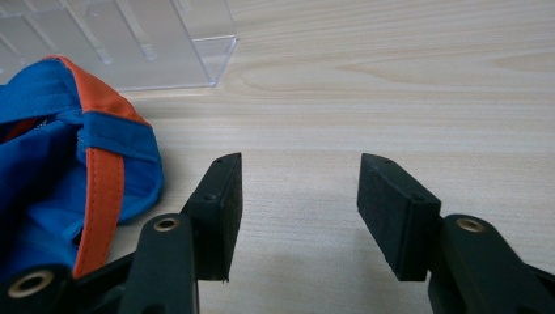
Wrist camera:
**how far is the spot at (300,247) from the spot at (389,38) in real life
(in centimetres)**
15.5

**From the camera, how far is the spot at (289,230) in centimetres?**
12.4

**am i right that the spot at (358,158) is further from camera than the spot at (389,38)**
no

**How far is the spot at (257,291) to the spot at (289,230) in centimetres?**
2.8

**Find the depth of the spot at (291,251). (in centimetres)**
11.9

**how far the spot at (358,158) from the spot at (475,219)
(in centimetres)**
7.5

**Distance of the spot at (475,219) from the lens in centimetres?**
6.6

